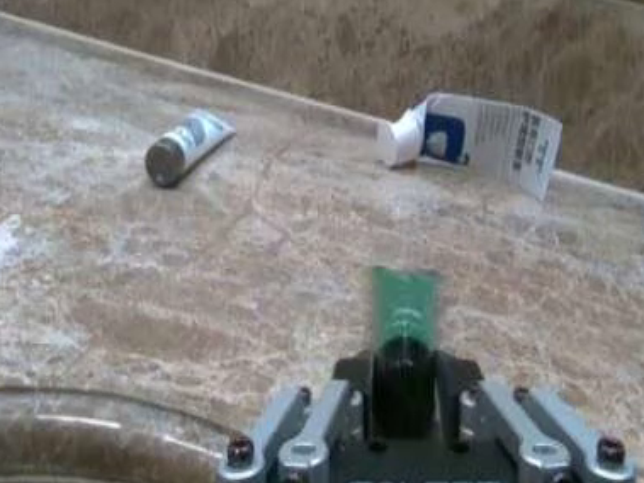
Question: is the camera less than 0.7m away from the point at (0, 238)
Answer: yep

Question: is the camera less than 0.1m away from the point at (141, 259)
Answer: nope

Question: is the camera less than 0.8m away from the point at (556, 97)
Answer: yep

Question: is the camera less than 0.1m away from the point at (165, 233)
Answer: nope

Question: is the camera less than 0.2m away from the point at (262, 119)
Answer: nope

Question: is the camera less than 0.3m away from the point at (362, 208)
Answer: nope

